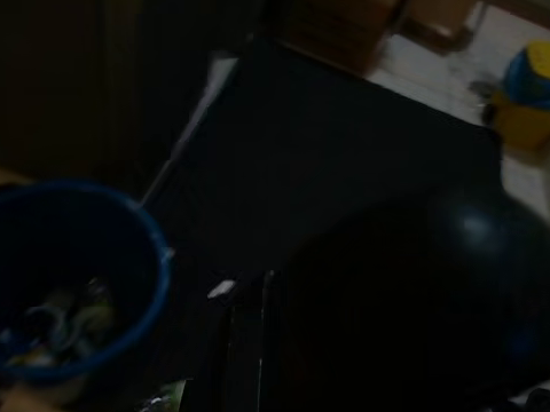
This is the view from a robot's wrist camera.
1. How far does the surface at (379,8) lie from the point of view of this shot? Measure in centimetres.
It's about 133.0cm away.
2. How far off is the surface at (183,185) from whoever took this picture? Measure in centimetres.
About 105.6cm.
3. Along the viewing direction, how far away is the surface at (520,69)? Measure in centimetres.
Looks like 140.0cm.
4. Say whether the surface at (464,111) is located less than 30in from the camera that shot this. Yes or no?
No.
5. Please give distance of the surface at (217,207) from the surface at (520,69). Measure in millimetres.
That's roughly 1027mm.
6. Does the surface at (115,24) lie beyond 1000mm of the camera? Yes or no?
No.
